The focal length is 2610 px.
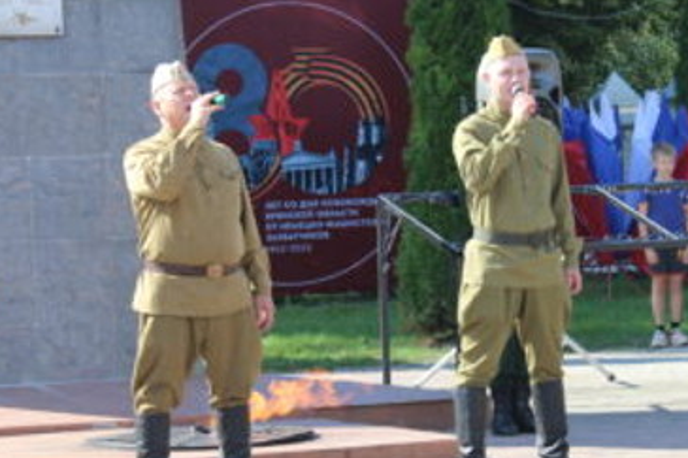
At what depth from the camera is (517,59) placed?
36.7ft

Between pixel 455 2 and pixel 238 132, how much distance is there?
9.78 ft

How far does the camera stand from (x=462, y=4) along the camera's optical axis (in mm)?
20286

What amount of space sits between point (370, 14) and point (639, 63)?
52.8 feet

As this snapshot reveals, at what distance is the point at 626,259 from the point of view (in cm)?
2363

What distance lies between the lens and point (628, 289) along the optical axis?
24.2 metres

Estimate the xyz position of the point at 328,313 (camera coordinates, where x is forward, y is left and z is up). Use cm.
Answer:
(2172, 13, -70)

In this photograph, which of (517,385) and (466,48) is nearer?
(517,385)

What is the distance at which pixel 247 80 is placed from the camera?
2245cm

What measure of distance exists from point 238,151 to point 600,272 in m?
3.61

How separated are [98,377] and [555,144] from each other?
3.50 m

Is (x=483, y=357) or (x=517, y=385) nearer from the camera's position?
(x=483, y=357)

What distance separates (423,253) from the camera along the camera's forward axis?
19522 mm

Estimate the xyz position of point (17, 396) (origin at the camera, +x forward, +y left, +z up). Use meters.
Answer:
(13.27, 1.66, -0.85)

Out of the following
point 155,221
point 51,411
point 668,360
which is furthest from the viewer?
point 668,360

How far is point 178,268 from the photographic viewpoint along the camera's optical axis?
10.4 meters

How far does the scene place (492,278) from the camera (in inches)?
436

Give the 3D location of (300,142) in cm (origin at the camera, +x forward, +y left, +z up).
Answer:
(2264, 38, 75)

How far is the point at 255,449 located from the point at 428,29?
9.02 m

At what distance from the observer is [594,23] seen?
107ft

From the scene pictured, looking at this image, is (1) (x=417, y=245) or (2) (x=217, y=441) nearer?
(2) (x=217, y=441)

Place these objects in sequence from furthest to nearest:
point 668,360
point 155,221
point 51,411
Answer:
1. point 668,360
2. point 51,411
3. point 155,221

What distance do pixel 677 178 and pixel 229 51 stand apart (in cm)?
398
